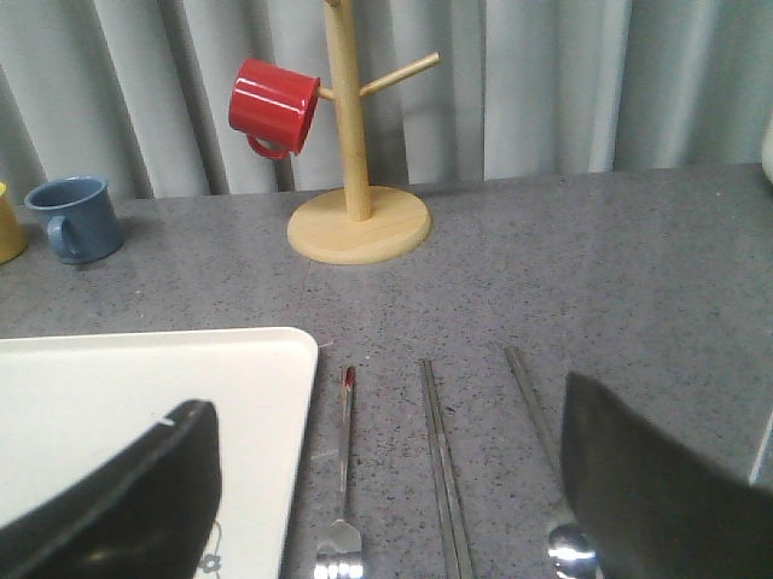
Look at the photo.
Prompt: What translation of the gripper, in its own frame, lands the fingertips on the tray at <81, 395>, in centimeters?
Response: Shift 22.1 cm to the left, 16.0 cm down and 27.3 cm forward.

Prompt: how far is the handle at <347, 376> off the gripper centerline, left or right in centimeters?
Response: 3.1 cm to the left, approximately.

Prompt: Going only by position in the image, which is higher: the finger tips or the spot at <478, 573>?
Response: In the image, the finger tips appear higher than the spot at <478, 573>.

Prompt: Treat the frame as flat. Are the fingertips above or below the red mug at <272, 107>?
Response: In the frame, the fingertips are below the red mug at <272, 107>.

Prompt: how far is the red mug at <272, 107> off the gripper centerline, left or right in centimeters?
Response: 10.2 cm to the left, approximately.

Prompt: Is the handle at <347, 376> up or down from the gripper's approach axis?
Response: Go down.

